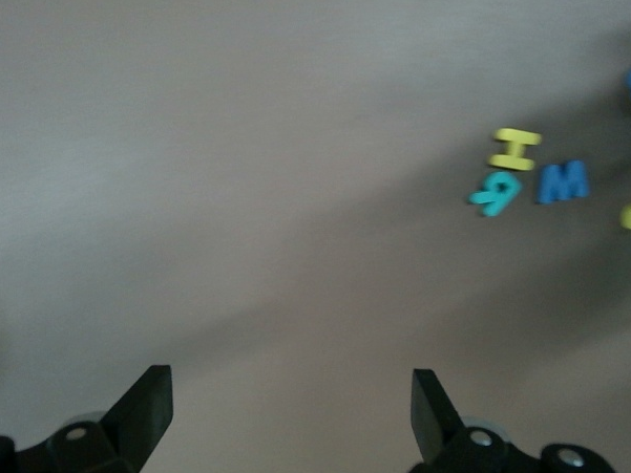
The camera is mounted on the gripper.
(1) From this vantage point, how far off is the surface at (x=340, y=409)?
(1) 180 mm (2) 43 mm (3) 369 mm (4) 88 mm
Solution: 3
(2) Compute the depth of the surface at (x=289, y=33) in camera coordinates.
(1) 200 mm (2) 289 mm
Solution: 2
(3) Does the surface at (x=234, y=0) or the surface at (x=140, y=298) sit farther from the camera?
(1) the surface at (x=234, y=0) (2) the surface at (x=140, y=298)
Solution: 2
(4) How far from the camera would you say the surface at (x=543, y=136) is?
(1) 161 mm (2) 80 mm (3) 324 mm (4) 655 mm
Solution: 3
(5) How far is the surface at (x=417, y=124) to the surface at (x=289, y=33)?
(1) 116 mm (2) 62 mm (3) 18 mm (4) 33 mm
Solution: 1
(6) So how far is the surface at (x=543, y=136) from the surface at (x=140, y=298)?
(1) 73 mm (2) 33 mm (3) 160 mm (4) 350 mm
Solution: 4
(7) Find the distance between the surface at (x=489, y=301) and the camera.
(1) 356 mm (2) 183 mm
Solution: 1
